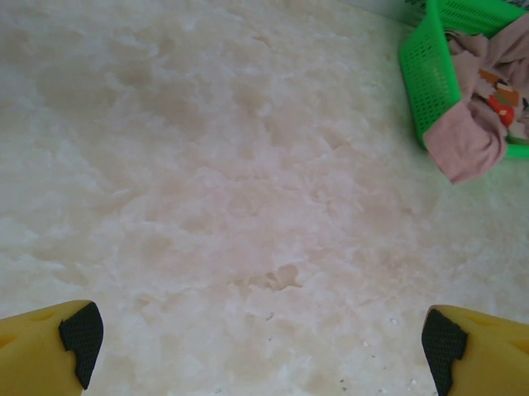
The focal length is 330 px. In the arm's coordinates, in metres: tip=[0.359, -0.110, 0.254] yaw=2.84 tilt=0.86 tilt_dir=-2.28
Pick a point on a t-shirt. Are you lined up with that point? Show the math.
T-shirt: pixel (475, 136)
Where the gripper would land if it went straight down: (155, 309)
Gap right in the picture: about 0.345 m
Gap up in the picture: about 0.201 m
Picture right, in the arm's axes = (cos(yaw), sin(yaw)) = (cos(2.84), sin(2.84)) = (-0.955, 0.297)
Picture up, in the arm's axes = (-sin(yaw), cos(yaw)) = (-0.297, -0.955)
Move = gap right * picture right + gap up * picture up = 0.345 * (-0.955, 0.297) + 0.201 * (-0.297, -0.955) = (-0.389, -0.089) m
New position = tip + move = (0.359, -0.110) + (-0.389, -0.089) = (-0.030, -0.199) m
Length of the move = sqrt((-0.389)^2 + (-0.089)^2) = 0.399 m
Lined up (within 0.02 m)? 0.399 >= 0.02, so no
